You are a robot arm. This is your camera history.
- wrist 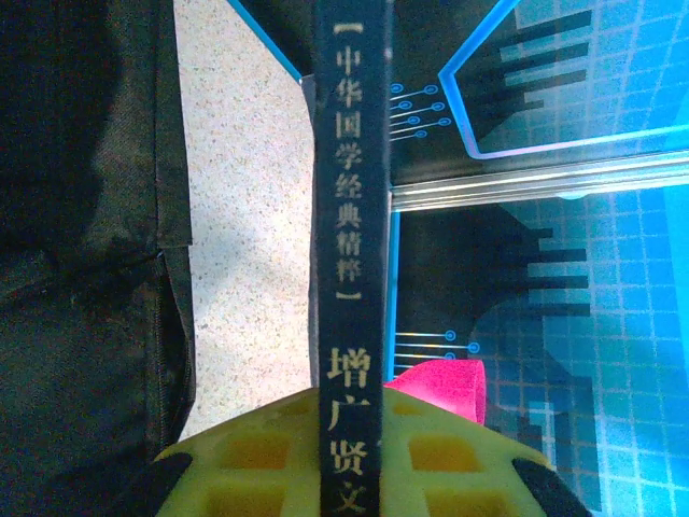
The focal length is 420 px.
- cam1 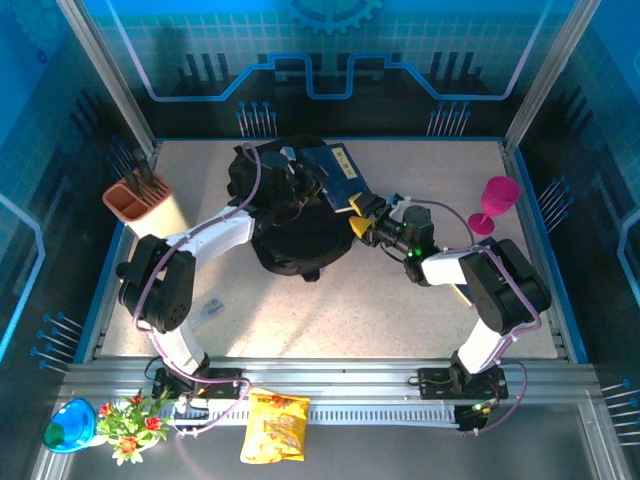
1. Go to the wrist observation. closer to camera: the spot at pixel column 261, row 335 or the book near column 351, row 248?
the book near column 351, row 248
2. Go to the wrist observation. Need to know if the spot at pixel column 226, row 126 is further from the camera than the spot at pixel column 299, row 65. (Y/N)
N
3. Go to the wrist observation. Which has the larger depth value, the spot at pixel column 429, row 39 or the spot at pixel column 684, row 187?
the spot at pixel column 684, row 187
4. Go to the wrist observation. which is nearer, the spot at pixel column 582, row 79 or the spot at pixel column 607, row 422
the spot at pixel column 582, row 79
